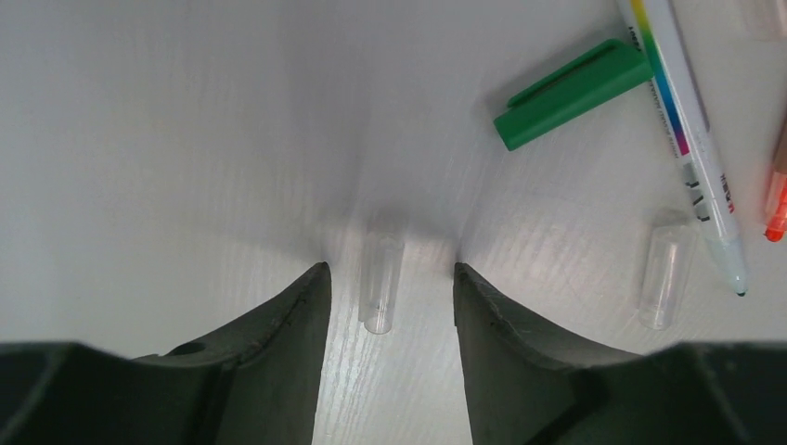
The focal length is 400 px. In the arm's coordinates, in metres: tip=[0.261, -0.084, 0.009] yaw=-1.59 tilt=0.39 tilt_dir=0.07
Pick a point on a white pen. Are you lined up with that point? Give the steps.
White pen: at (698, 143)
Spot straight below the gripper: (391, 267)
Error right in the image ≈ 0.090 m
Error up in the image ≈ 0.053 m
Image right, in the arm's axes = (cos(yaw), sin(yaw)) = (cos(-1.59), sin(-1.59)) = (-0.019, -1.000)
Image up, in the arm's axes = (-sin(yaw), cos(yaw)) = (1.000, -0.019)
Move = error right * image right + error up * image up = 0.090 * (-0.019, -1.000) + 0.053 * (1.000, -0.019) = (0.051, -0.091) m
Goal = tip + move = (0.261, -0.084) + (0.051, -0.091) = (0.312, -0.175) m
Length of the move = sqrt(0.051^2 + (-0.091)^2) = 0.104 m
Lined up (within 0.02 m)? 0.104 >= 0.02, so no
